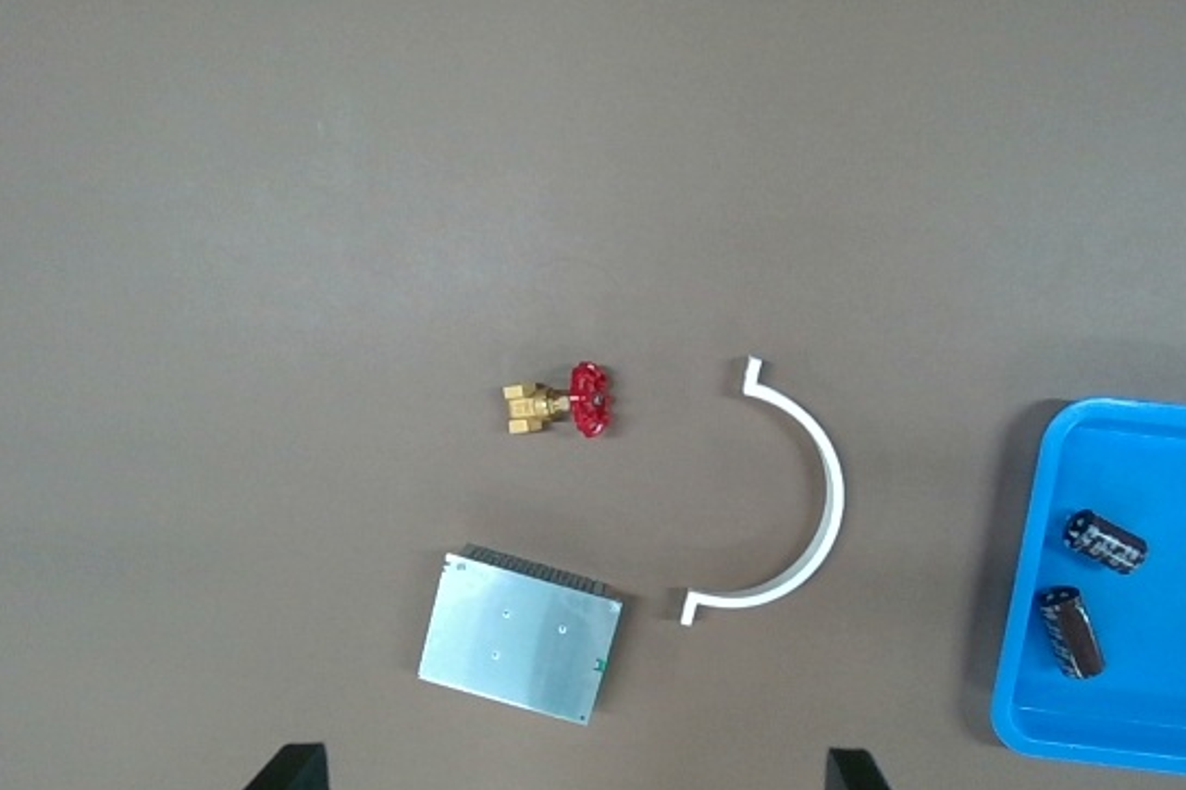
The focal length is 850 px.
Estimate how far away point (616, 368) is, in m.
0.611
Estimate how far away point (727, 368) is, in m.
0.606
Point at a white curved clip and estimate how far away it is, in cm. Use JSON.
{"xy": [760, 595], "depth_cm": 60.8}
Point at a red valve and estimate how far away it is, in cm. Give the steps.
Location: (590, 399)
Edge pixels: (590, 364), (590, 436)
Size in the image = 436 - 364 = 72 px
True size ~ 4.9 cm
Depth = focal length * true size / size in the image = 850 * 4.9 / 72 = 57.8 cm
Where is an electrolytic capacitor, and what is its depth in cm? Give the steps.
Location: (1060, 606)
Edge pixels: (1055, 588), (1086, 677)
Size in the image = sqrt((1086 - 1055)**2 + (677 - 588)**2) = 94 px
True size ~ 6.6 cm
Depth = focal length * true size / size in the image = 850 * 6.6 / 94 = 59.7 cm
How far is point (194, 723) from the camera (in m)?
0.673
